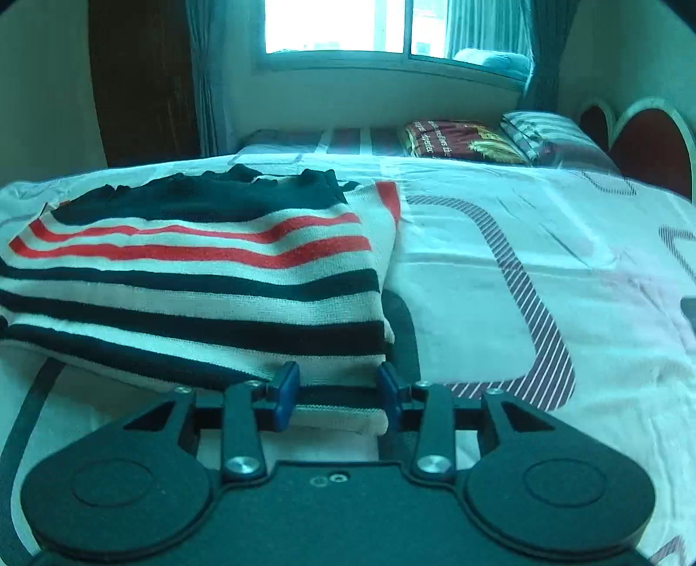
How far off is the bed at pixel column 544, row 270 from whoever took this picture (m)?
0.24

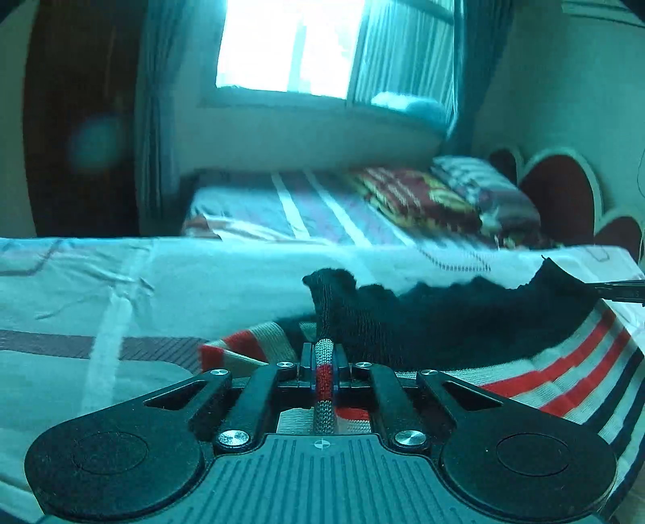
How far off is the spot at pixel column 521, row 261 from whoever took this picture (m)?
0.44

